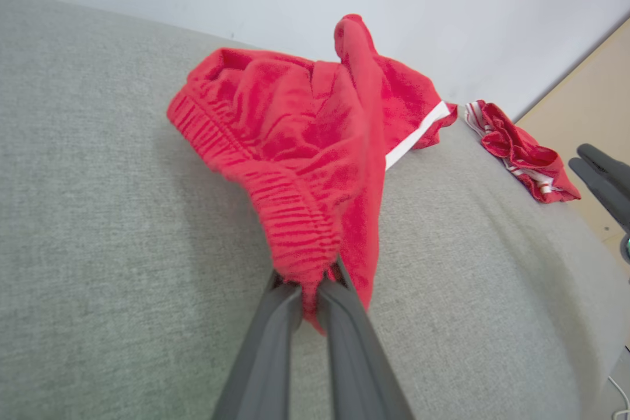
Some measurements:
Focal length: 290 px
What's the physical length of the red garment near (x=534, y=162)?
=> roughly 8.2 in
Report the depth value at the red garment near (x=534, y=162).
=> roughly 14.7 in
